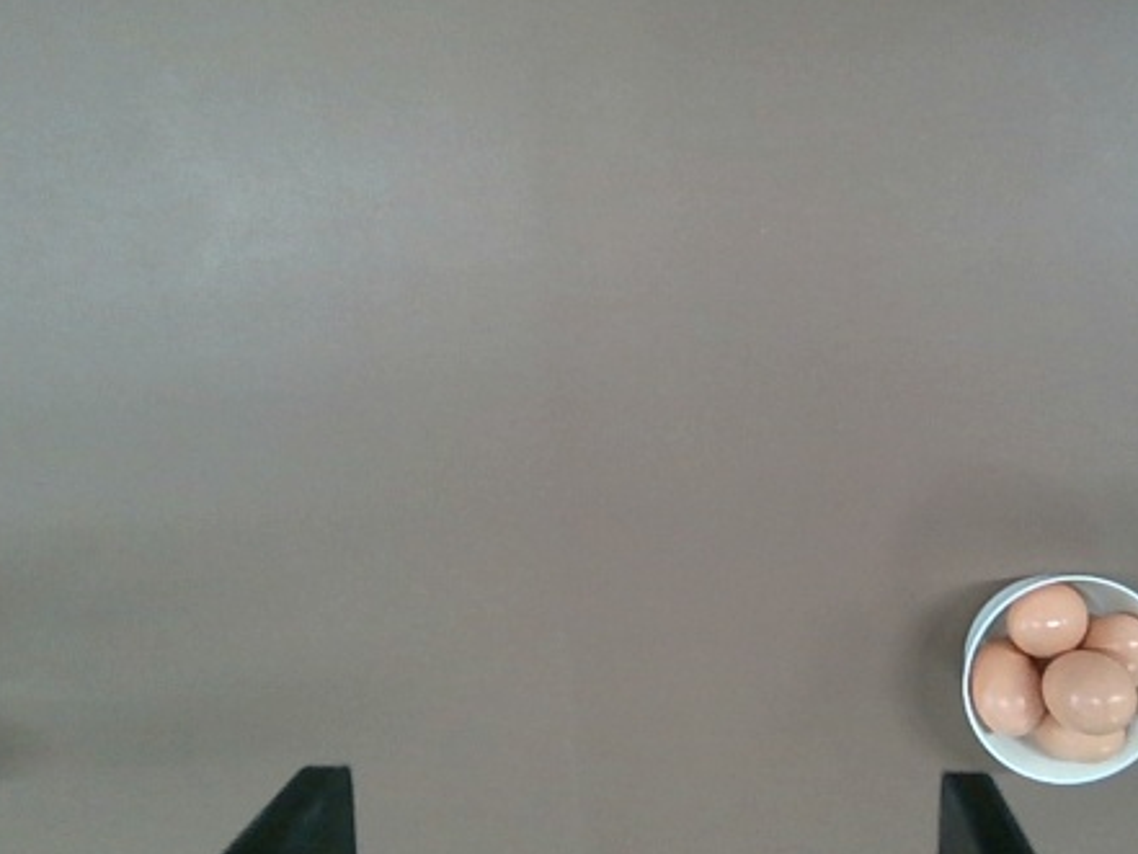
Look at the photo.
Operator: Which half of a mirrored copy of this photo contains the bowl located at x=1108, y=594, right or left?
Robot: left
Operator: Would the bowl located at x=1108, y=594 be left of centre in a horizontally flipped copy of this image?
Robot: yes
